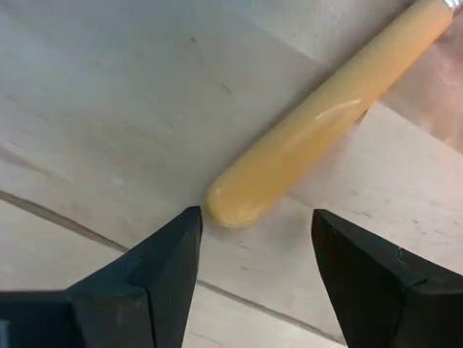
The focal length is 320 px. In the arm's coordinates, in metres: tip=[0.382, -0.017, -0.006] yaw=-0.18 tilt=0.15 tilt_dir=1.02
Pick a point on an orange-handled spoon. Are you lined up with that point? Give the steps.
Orange-handled spoon: at (332, 122)
Where the gripper would land: (264, 224)
Error right in the picture ≈ 0.020 m
Error up in the picture ≈ 0.035 m
Picture right, in the arm's axes = (cos(yaw), sin(yaw)) = (cos(-0.18), sin(-0.18)) = (0.984, -0.179)
Picture up, in the arm's axes = (-sin(yaw), cos(yaw)) = (0.179, 0.984)
Move = error right × picture right + error up × picture up = 0.020 × (0.984, -0.179) + 0.035 × (0.179, 0.984) = (0.026, 0.031) m
New position = tip + move = (0.382, -0.017) + (0.026, 0.031) = (0.408, 0.014) m
Length of the move = √(0.026² + 0.031²) = 0.040 m
Lined up (within 0.02 m)? 0.040 ≥ 0.02, so no
